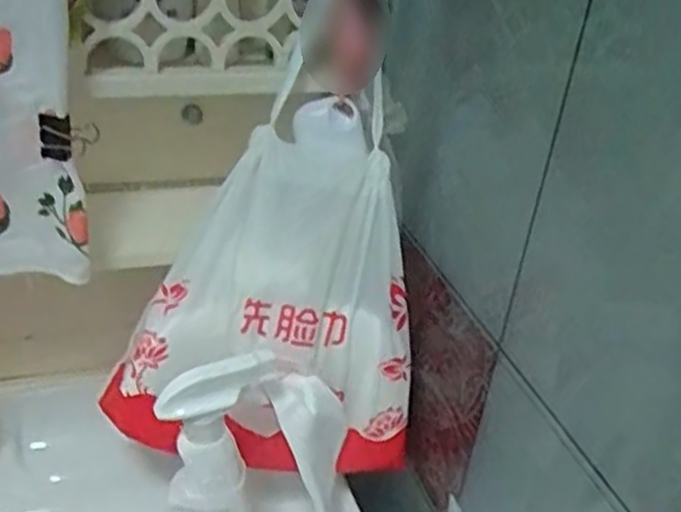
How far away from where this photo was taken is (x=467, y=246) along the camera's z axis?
67.1 cm

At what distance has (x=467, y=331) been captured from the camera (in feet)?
1.947

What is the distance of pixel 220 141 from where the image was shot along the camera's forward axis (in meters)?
0.770

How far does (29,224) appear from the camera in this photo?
0.575 metres

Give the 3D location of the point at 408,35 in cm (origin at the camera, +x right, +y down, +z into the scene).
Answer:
(5.6, -18.2, 63.0)

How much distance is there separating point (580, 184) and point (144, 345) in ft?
1.357

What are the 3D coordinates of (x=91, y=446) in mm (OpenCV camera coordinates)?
(-258, 198, 791)

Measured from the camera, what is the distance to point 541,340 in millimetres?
725

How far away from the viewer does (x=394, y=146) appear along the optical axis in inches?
25.17

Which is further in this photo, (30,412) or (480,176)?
(30,412)

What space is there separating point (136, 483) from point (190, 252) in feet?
0.988

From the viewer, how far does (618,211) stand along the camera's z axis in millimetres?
728

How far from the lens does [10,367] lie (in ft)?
2.538

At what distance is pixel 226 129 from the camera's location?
753 mm

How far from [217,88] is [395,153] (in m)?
0.155

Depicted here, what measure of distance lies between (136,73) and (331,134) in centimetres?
16.0

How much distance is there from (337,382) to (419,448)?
0.096 m

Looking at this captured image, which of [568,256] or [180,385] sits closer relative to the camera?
[180,385]

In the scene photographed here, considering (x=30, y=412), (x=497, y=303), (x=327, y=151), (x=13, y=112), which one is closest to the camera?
(x=13, y=112)

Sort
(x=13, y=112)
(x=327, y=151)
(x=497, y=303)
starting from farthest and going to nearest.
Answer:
(x=497, y=303), (x=327, y=151), (x=13, y=112)

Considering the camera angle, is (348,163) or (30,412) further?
(30,412)

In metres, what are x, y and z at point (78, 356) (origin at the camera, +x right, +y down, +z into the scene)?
(-0.274, 0.105, 0.796)

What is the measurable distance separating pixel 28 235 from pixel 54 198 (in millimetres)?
40
